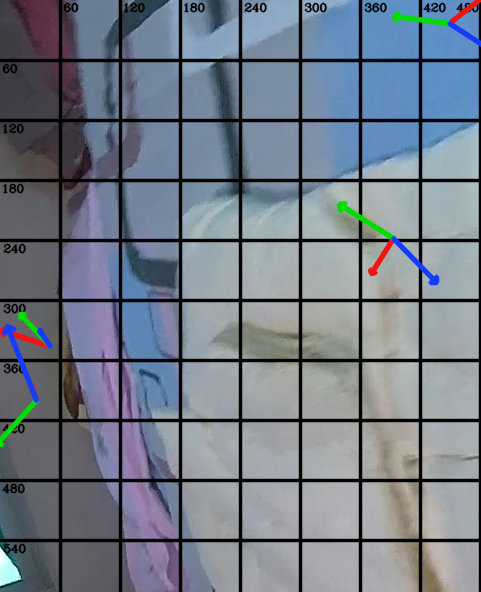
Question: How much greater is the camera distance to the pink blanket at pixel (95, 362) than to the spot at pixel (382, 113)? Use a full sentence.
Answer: Along the optical axis, the pink blanket at pixel (95, 362) is offset behind the spot at pixel (382, 113) by 23.1 inches.

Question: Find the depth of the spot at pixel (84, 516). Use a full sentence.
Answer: Along the camera's viewing axis, the spot at pixel (84, 516) is 72.4 inches out.

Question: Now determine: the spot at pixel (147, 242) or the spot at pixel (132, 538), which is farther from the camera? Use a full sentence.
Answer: Between the spot at pixel (132, 538) and the spot at pixel (147, 242), the one that lies farther from the camera is the spot at pixel (132, 538).

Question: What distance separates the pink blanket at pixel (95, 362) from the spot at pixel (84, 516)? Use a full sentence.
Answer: Going straight from the pink blanket at pixel (95, 362) to the spot at pixel (84, 516) covers 47.4 inches.

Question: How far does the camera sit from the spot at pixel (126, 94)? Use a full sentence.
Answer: The spot at pixel (126, 94) sits 20.4 inches from the camera.

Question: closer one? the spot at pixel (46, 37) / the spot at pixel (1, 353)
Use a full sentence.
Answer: Of the spot at pixel (46, 37) and the spot at pixel (1, 353), the lower depth value goes to the spot at pixel (46, 37).

